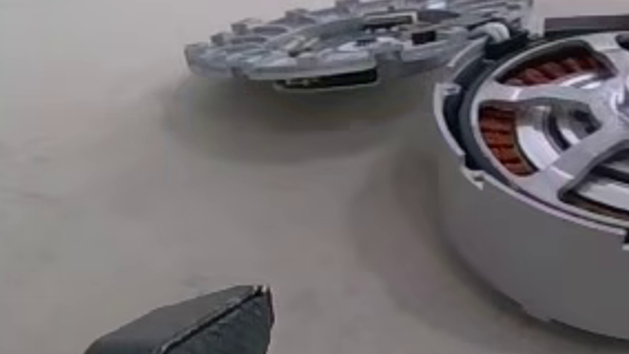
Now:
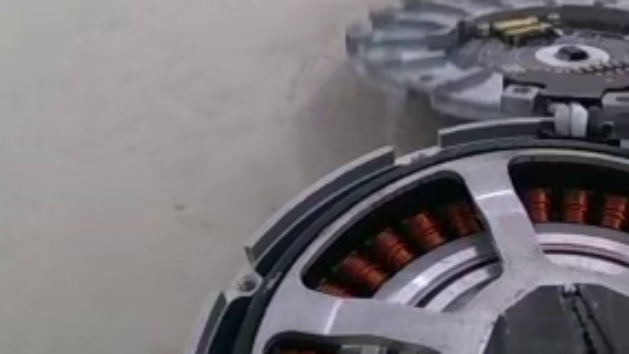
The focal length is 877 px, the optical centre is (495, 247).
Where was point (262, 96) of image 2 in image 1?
hidden
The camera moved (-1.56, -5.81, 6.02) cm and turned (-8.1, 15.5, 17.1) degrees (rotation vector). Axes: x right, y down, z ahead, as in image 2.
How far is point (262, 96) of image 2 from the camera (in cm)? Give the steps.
In image 1: hidden, so can't triangulate
Depth by eye ≈ 18.7 cm
